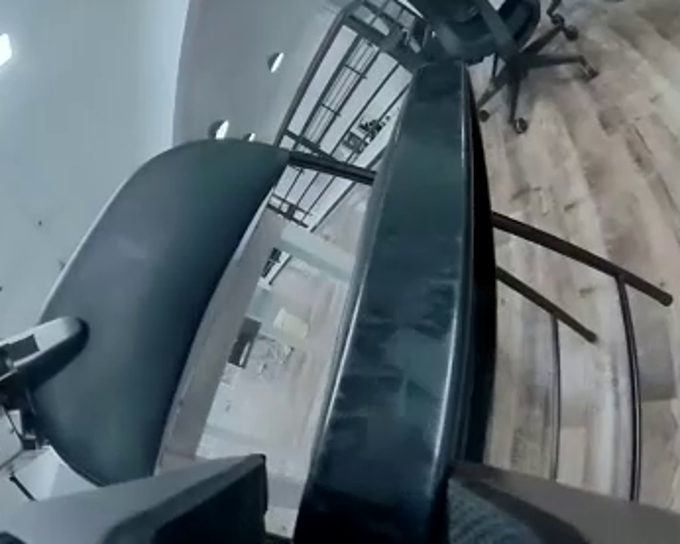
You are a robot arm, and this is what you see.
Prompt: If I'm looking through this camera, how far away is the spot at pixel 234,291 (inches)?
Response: Maybe 20.4 inches.

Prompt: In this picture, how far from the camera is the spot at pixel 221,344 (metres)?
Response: Maybe 0.478 metres.

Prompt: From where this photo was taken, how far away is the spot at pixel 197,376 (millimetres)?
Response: Roughly 433 millimetres from the viewpoint.

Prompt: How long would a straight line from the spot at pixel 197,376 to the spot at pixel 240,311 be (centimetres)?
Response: That's roughly 14.0 centimetres.

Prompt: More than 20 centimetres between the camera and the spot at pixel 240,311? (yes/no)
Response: Yes

